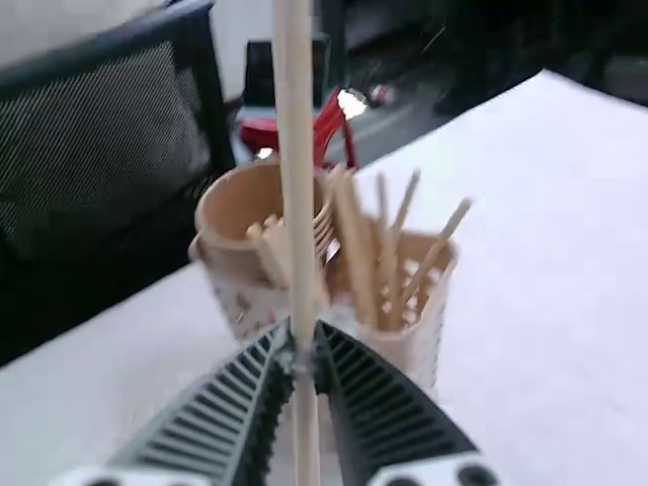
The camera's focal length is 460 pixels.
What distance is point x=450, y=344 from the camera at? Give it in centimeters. It's roughly 38.3 centimeters from the lens.
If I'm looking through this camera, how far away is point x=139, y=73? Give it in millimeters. Roughly 510 millimeters.
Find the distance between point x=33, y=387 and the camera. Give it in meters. 0.399 meters, roughly.
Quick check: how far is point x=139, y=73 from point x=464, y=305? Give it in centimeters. Roughly 41.8 centimeters in a straight line.
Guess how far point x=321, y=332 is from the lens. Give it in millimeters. The depth is 127 millimeters.
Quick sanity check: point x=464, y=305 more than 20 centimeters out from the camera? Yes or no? Yes.
